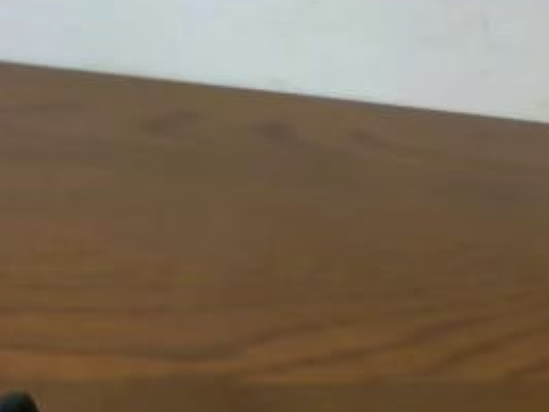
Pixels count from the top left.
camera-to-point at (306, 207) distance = 17.6in
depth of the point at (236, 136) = 20.4in
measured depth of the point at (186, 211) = 16.7in
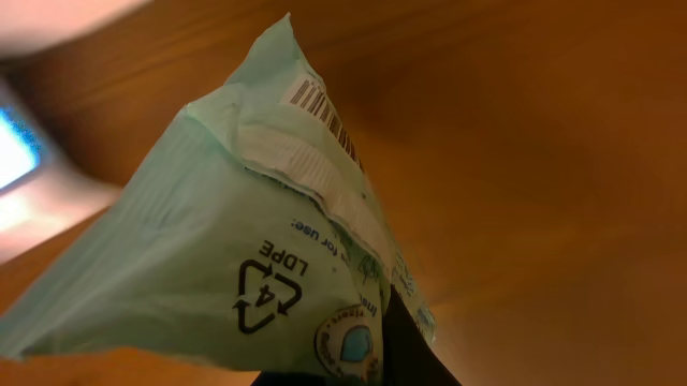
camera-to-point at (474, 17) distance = 11.1in
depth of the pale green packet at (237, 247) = 2.8in
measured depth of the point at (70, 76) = 12.1in
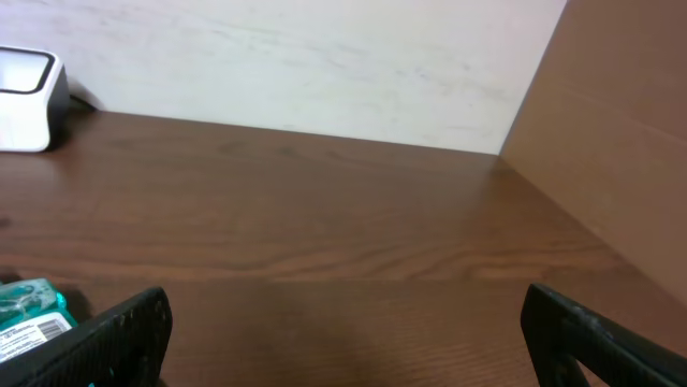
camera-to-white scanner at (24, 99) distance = 14.6in
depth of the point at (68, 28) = 18.2in
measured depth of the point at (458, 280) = 13.9in
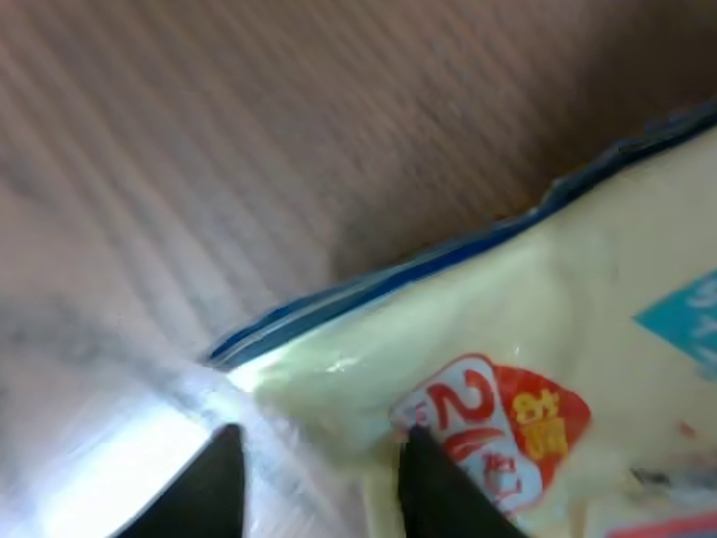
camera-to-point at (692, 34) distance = 4.4in
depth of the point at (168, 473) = 4.7in
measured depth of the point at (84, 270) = 4.7in
